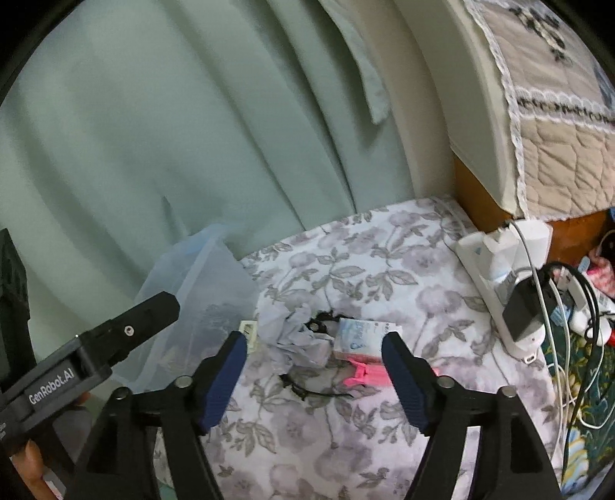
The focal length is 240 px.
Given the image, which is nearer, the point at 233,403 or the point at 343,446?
the point at 343,446

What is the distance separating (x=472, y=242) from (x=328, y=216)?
0.921ft

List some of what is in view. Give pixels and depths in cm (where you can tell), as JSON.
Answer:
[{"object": "pink pouch", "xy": [365, 375], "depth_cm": 23.1}, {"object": "clear plastic bin", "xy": [215, 277]}, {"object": "white power strip", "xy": [500, 277], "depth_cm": 20.9}, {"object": "small white-blue carton", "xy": [361, 337], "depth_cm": 25.8}]

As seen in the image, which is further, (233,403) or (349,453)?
(233,403)

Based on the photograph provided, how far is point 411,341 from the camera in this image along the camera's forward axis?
25.6 centimetres

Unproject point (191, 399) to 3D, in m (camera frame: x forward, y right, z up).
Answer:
(0.069, -0.043, -0.047)

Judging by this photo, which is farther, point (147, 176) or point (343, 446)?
point (147, 176)

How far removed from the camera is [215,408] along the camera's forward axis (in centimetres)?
7.3

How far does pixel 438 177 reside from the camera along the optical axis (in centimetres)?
37.2

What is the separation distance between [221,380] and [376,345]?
201 millimetres

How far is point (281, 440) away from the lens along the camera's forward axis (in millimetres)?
239

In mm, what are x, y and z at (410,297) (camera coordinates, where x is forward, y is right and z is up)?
(296, 135, -35)

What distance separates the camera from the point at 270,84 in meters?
0.255

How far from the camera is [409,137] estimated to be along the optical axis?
1.095 ft

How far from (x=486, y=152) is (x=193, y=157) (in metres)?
0.453

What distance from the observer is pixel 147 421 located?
0.059m

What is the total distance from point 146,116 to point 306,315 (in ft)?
1.416

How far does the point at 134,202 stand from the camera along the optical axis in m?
0.398
